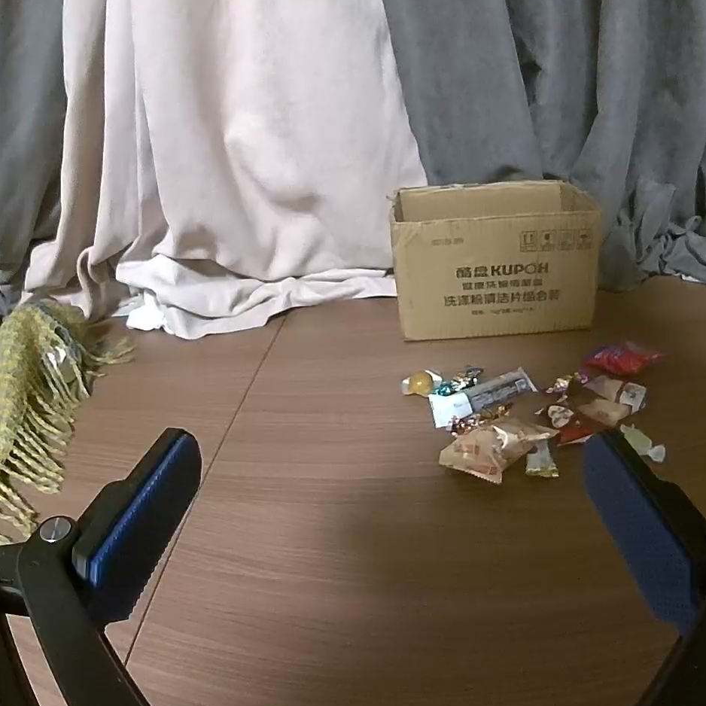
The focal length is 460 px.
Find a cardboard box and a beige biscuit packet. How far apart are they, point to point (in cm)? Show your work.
Cardboard box: pixel (499, 259), depth ≈ 48.9 cm
Beige biscuit packet: pixel (482, 452), depth ≈ 33.5 cm
Offset in the image plane ≈ 16.7 cm
Depth offset = 48.9 - 33.5 = 15.4 cm
Straight-line distance = √(offset in the image plane² + depth offset²) = √(16.7² + 15.4²) = 22.7 cm
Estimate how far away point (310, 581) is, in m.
0.27
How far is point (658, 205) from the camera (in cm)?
53.4
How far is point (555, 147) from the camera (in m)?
0.56
